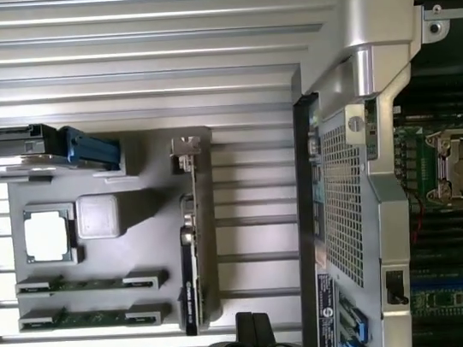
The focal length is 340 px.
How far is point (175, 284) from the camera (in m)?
0.358
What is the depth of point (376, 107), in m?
0.203
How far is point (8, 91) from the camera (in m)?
0.361
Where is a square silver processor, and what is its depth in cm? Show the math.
Pixel: (48, 233)
Endpoints: (47, 205), (52, 263)
Apparent size = √((52 − 47)² + (263 − 205)²) = 58 px
Real size ≈ 6.0 cm
Distance from the camera = focal length × real size ÷ apparent size = 340 × 6.0 ÷ 58 = 35.2 cm
